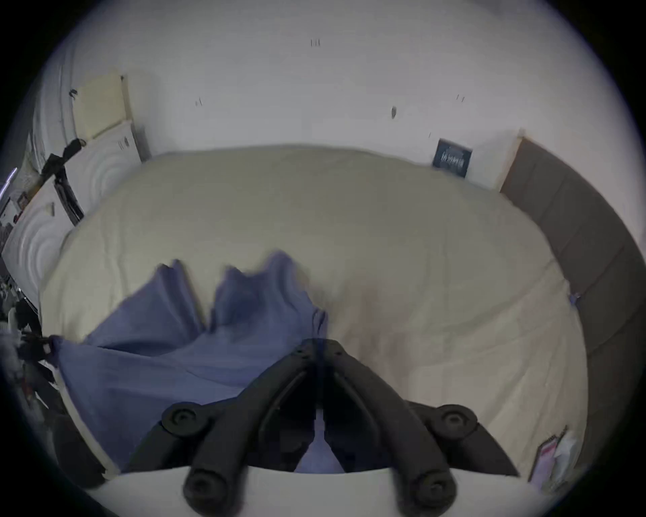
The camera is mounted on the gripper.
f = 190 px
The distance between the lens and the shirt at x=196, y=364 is 0.169 metres.
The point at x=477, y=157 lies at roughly 0.606 metres from the camera.
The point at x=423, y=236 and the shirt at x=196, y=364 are 0.414 metres apart.
